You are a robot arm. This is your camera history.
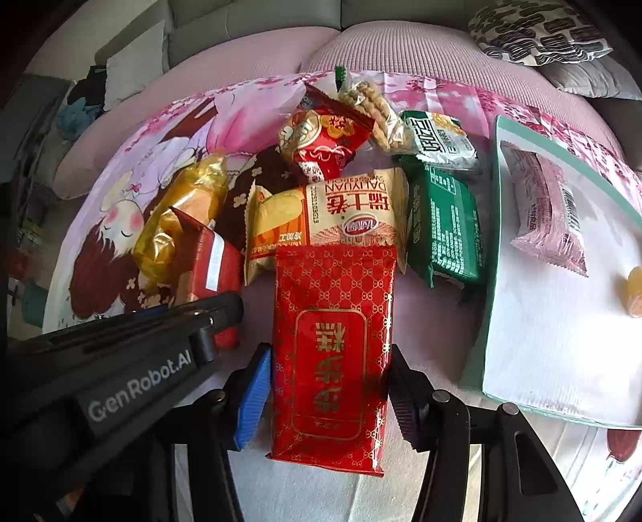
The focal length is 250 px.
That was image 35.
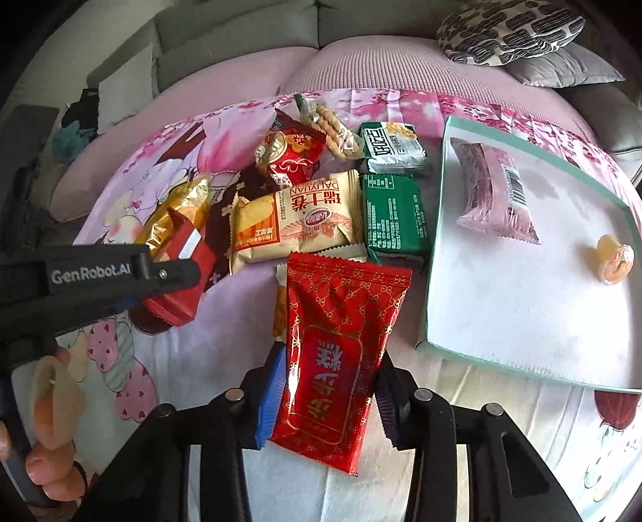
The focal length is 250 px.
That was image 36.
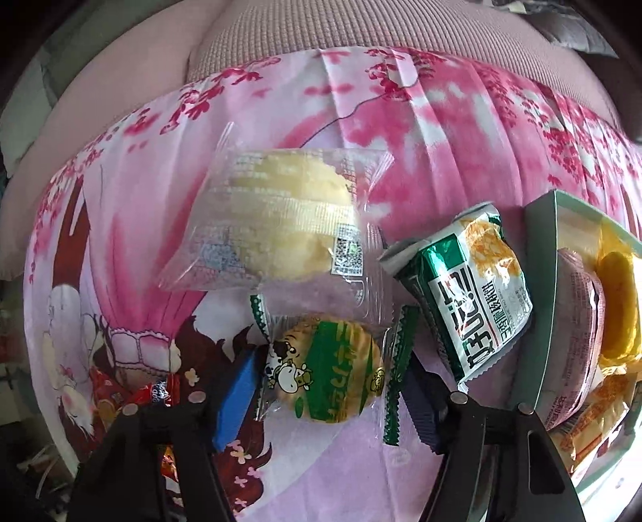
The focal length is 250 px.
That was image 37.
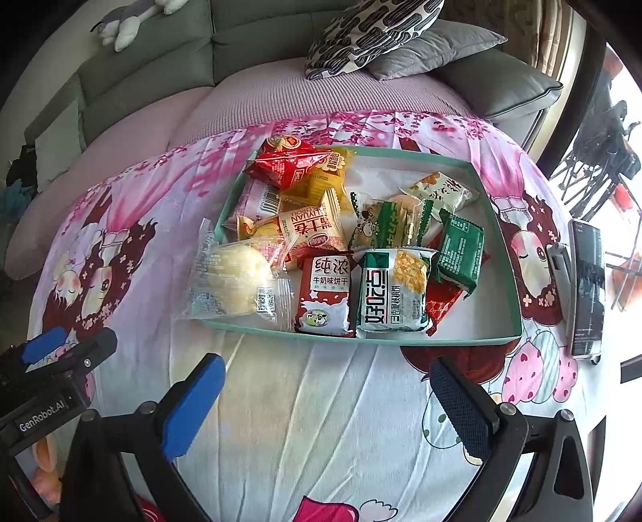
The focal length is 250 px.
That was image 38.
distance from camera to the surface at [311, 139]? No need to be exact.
Around 34 cm.
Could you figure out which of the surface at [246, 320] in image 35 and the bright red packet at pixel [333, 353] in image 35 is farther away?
The surface at [246, 320] in image 35.
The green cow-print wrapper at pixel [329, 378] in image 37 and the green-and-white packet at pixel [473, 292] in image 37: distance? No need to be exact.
Around 7 cm.
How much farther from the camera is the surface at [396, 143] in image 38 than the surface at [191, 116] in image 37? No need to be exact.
19 cm.
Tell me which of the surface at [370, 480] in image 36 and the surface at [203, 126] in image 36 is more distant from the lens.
The surface at [203, 126] in image 36.
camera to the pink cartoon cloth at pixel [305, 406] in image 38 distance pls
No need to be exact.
Around 18 cm.
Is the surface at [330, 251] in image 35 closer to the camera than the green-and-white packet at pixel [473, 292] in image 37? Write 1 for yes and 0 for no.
0
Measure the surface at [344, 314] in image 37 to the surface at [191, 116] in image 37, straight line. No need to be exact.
Around 17 cm.
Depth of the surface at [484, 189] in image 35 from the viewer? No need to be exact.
Around 15 cm.
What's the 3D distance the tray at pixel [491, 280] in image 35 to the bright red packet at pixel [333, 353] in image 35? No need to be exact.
Around 9 cm.
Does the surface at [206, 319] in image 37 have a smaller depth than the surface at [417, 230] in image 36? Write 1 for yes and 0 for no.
1
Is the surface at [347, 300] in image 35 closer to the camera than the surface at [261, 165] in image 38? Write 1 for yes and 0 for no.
1
